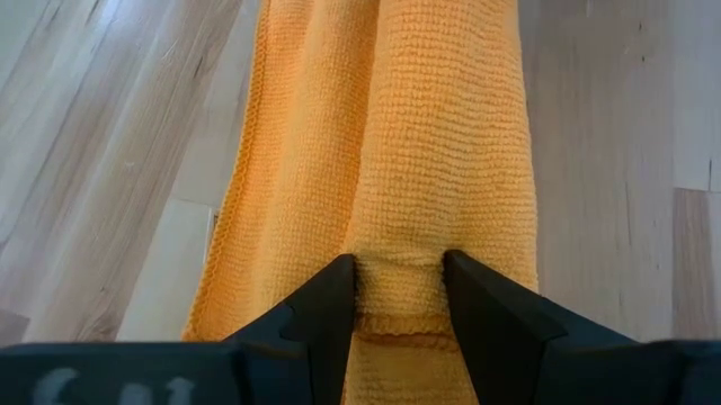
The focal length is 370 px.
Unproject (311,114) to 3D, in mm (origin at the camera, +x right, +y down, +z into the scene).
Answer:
(-17, -30, 120)

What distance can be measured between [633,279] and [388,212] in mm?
78

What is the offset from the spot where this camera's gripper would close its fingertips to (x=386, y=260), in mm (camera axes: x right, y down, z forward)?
(-4, -4, -9)

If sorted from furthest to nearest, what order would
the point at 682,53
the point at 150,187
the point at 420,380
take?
the point at 150,187
the point at 682,53
the point at 420,380

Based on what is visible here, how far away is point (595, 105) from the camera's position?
122 mm

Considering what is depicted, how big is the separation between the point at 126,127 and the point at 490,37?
0.149 meters

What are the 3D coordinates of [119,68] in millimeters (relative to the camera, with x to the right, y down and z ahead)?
(-112, -63, 166)

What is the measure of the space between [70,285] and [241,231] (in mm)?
81

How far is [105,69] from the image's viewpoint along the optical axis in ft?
0.550

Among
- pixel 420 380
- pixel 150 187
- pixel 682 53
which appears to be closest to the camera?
pixel 420 380

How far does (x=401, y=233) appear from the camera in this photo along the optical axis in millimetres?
100

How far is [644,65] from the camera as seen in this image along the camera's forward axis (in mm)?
121

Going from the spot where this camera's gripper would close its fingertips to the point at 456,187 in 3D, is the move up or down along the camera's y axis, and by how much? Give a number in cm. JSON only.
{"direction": "up", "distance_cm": 2.4}

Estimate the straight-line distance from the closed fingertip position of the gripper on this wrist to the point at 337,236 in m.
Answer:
0.021

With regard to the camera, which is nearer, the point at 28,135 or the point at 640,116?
the point at 640,116

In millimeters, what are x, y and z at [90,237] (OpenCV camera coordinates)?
(-111, 13, 147)

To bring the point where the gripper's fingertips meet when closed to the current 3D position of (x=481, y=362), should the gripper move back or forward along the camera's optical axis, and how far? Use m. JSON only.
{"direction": "back", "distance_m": 0.029}

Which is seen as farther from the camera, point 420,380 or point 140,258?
point 140,258

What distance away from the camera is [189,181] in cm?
14.2

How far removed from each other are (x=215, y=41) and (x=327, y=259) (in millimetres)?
111

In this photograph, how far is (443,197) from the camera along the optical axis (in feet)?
0.330

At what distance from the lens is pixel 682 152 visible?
0.113m

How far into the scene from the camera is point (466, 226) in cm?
10.2

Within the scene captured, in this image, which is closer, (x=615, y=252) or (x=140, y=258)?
(x=615, y=252)

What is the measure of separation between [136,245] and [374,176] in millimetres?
102

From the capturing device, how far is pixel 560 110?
0.125 m

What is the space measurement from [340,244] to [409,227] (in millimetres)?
24
